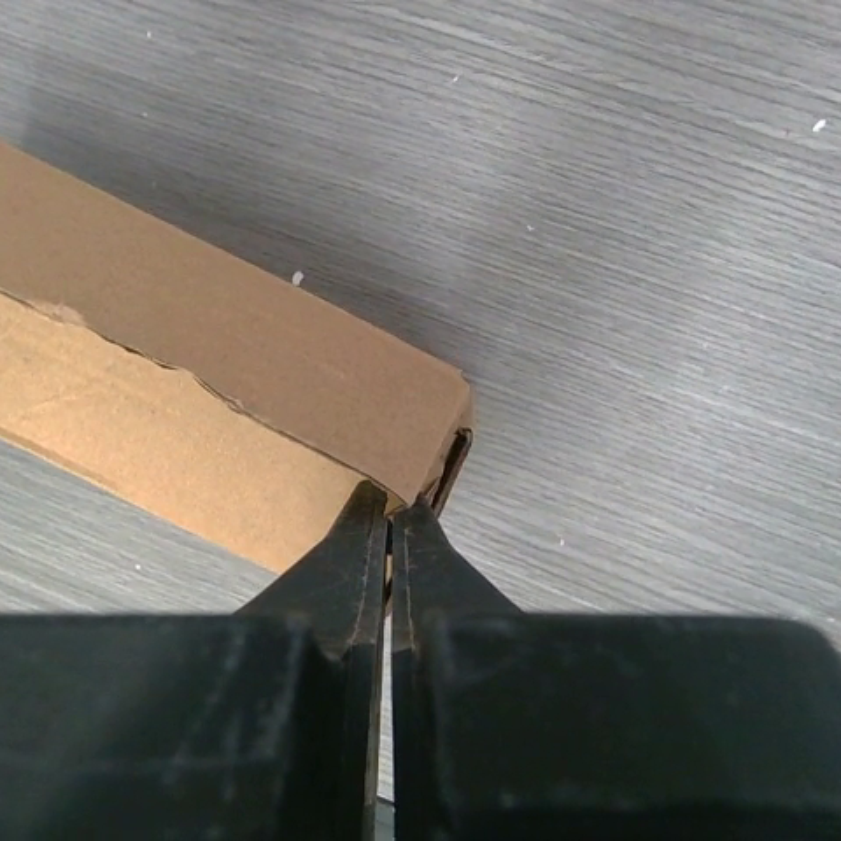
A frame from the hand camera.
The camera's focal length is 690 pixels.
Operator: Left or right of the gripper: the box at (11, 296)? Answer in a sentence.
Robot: Relative to the end effector, the box falls on the left.
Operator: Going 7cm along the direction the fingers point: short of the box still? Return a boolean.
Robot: false
